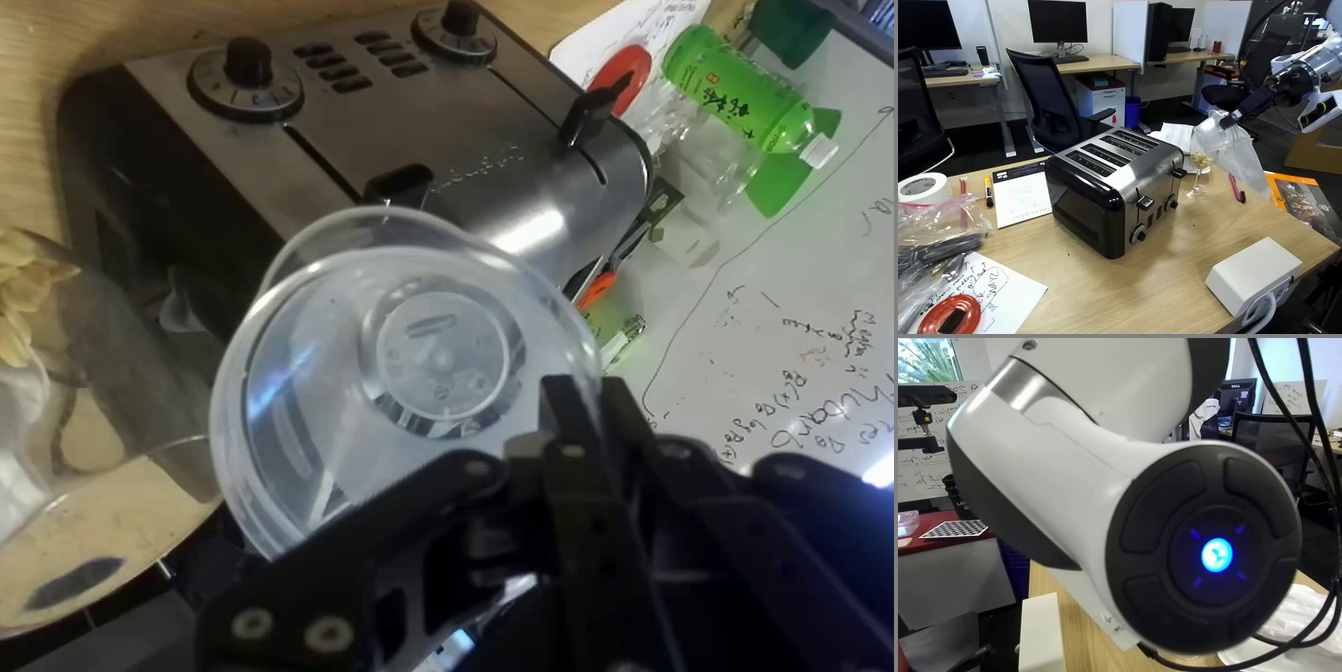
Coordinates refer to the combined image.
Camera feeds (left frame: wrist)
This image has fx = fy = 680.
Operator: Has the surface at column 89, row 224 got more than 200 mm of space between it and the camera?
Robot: yes
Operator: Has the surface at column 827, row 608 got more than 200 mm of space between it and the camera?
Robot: no
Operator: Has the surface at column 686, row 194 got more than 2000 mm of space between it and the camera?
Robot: no
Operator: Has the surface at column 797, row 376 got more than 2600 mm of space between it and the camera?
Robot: no
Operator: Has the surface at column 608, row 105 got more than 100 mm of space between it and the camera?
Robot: yes
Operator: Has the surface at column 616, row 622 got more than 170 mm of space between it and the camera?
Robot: no
